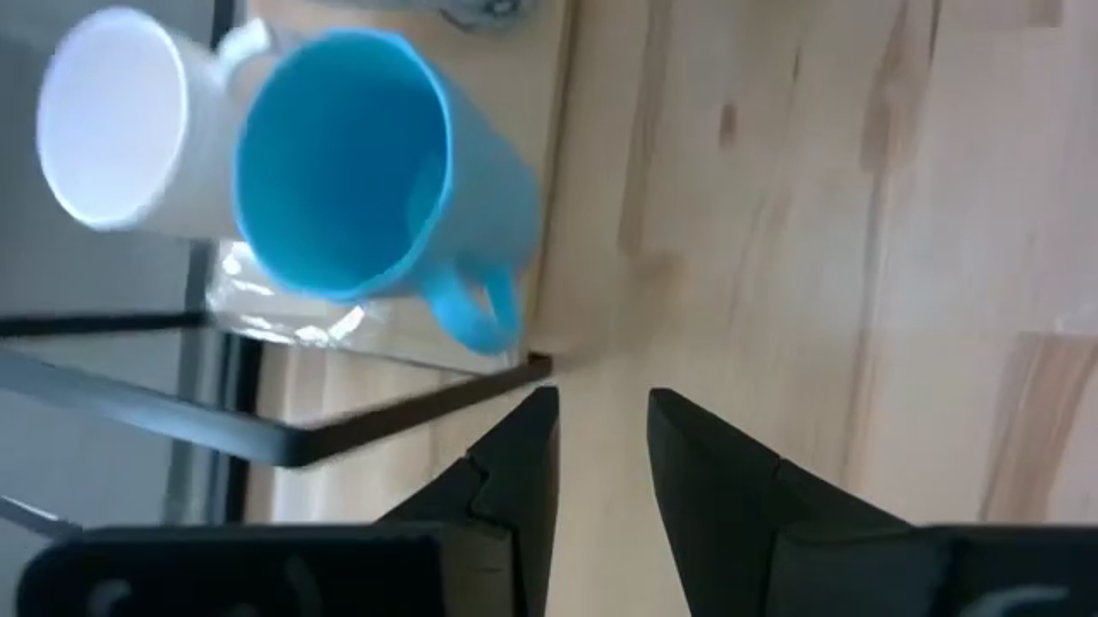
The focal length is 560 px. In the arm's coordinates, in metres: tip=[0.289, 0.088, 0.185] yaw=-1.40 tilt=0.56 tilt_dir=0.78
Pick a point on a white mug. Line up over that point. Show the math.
White mug: pixel (139, 110)
Where the gripper would land: (697, 385)
Error right in the image ~ -0.199 m
Error up in the image ~ 0.111 m
Image right, in the arm's axes = (cos(yaw), sin(yaw)) = (cos(-1.40), sin(-1.40)) = (0.170, -0.985)
Image up, in the arm's axes = (-sin(yaw), cos(yaw)) = (0.985, 0.170)
Move = error right * image right + error up * image up = -0.199 * (0.170, -0.985) + 0.111 * (0.985, 0.170) = (0.076, 0.215) m
Goal = tip + move = (0.289, 0.088) + (0.076, 0.215) = (0.365, 0.303) m
Length of the move = sqrt(0.076**2 + 0.215**2) = 0.228 m
Lined up before moving (within 0.02 m)? 0.228 >= 0.02, so no
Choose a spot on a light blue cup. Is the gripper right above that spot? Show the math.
Light blue cup: pixel (386, 187)
Where the gripper would land: (697, 385)
Error right in the image ~ -0.117 m
Error up in the image ~ 0.085 m
Image right, in the arm's axes = (cos(yaw), sin(yaw)) = (cos(-1.40), sin(-1.40)) = (0.170, -0.985)
Image up, in the arm's axes = (-sin(yaw), cos(yaw)) = (0.985, 0.170)
Move = error right * image right + error up * image up = -0.117 * (0.170, -0.985) + 0.085 * (0.985, 0.170) = (0.064, 0.130) m
Goal = tip + move = (0.289, 0.088) + (0.064, 0.130) = (0.353, 0.218) m
Length of the move = sqrt(0.064**2 + 0.130**2) = 0.145 m
Lined up (within 0.02 m)? 0.145 >= 0.02, so no
